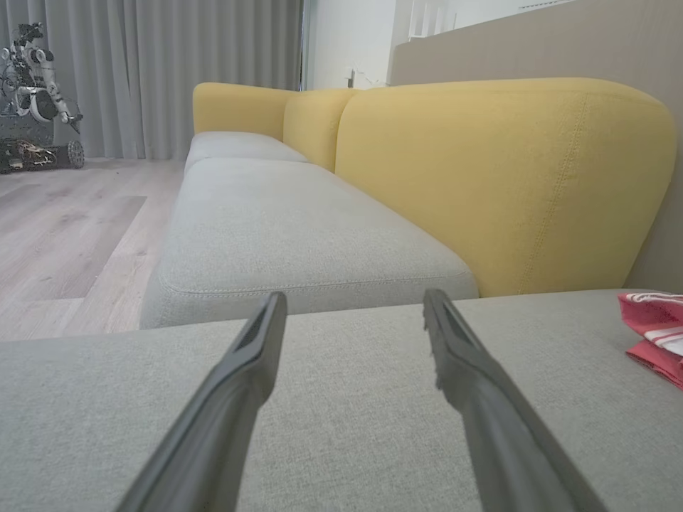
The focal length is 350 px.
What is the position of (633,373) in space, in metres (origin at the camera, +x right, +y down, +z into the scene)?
(0.268, 0.108, 0.298)

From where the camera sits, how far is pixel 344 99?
1.532 metres

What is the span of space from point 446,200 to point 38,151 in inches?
116.70

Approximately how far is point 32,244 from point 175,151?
87.38 inches

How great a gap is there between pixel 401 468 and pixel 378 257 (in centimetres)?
41.6

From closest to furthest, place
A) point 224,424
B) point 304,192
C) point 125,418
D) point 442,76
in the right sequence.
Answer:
1. point 224,424
2. point 125,418
3. point 304,192
4. point 442,76

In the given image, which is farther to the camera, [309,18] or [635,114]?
[309,18]

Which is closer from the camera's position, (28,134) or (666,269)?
(666,269)

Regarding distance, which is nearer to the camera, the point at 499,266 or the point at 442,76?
the point at 499,266

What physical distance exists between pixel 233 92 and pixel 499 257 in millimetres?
2477

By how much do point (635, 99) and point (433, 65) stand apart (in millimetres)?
978

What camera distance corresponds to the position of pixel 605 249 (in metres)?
0.607

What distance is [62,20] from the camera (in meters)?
2.711

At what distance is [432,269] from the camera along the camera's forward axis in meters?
0.600

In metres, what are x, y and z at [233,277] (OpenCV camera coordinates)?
(-0.153, 0.031, 0.500)

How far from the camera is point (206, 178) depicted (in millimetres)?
1039

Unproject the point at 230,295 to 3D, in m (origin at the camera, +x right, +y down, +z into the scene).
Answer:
(-0.153, 0.055, 0.483)

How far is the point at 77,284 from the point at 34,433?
43.08 inches

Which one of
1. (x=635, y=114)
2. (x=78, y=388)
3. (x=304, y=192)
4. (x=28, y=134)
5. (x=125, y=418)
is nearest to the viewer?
(x=125, y=418)

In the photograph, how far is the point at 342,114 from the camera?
4.785 feet

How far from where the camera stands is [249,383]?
0.076 m

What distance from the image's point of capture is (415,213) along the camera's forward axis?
90.8 centimetres

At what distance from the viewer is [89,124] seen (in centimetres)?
301.1
